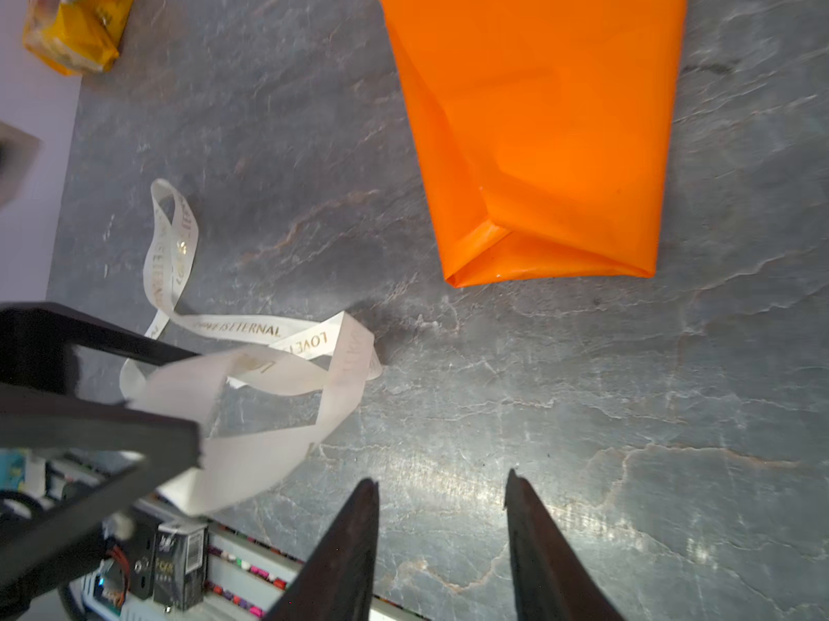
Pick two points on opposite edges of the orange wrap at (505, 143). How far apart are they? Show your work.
True span ≈ 16.0 cm
Edge pixels: (415, 143), (668, 143)
Span in the image = 668 - 415 = 253 px
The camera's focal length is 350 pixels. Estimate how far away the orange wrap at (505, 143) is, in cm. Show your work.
Distance = focal length · true span / span in the image = 350 · 16.0 / 253 = 22.1 cm
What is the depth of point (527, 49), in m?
0.21
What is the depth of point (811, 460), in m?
0.18
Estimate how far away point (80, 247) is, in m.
0.50
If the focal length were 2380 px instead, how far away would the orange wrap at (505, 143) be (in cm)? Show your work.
Distance = focal length · true span / span in the image = 2380 · 16.0 / 253 = 150.5 cm
